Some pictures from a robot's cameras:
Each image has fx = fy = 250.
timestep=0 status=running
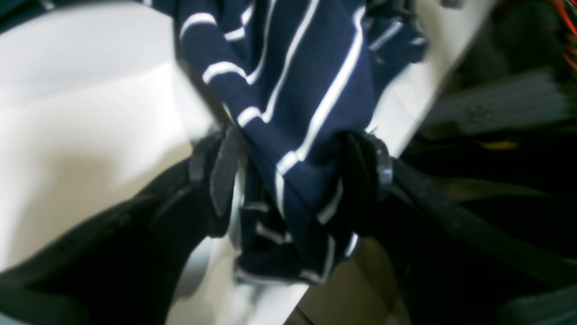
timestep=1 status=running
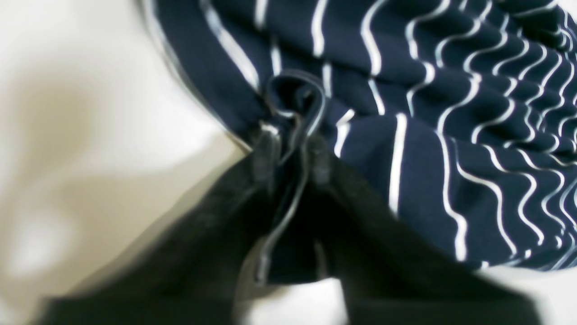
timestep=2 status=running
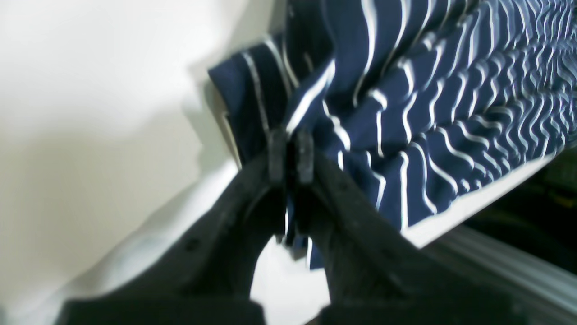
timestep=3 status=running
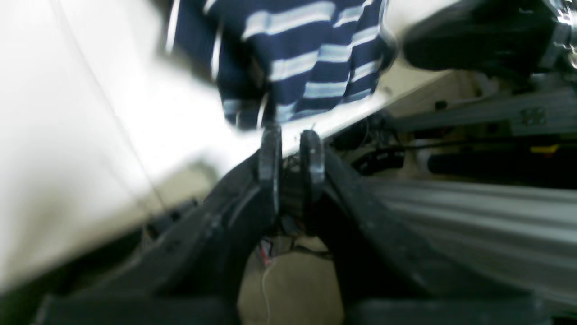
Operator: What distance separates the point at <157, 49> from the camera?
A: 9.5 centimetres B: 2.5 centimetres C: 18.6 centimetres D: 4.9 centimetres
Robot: C
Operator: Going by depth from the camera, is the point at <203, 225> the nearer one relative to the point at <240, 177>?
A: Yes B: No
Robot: A
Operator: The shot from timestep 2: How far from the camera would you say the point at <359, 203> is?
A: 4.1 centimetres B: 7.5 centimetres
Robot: B
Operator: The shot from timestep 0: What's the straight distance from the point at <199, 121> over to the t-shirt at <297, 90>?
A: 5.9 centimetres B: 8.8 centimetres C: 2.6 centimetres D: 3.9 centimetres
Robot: A
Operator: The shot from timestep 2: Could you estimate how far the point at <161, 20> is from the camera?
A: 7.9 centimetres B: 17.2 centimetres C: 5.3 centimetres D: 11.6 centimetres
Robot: D
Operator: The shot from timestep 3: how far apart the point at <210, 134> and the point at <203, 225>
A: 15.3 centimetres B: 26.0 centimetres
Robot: A
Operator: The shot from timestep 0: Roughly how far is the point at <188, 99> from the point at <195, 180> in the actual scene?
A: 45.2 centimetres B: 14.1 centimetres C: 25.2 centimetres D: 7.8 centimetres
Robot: D
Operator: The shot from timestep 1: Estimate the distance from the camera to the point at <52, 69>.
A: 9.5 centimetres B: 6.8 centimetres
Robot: A
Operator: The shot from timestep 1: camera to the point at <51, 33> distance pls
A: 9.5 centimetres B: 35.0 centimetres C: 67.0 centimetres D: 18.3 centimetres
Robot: A
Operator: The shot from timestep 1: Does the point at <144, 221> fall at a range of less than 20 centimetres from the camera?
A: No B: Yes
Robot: B
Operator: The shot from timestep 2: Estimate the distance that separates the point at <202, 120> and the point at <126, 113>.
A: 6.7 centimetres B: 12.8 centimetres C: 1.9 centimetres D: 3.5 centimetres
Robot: D
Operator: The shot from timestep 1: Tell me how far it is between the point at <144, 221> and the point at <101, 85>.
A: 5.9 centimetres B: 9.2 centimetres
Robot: A
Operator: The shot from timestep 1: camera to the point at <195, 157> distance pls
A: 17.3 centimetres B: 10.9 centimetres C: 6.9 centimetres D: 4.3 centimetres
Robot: B
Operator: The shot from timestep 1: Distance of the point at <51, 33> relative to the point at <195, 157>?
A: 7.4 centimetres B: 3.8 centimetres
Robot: A
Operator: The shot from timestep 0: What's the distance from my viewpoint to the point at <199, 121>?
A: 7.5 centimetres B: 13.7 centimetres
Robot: B
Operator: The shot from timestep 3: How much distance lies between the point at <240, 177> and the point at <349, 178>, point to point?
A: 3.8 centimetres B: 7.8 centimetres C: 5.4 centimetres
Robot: A
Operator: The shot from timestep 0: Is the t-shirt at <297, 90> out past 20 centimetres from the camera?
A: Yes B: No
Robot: B
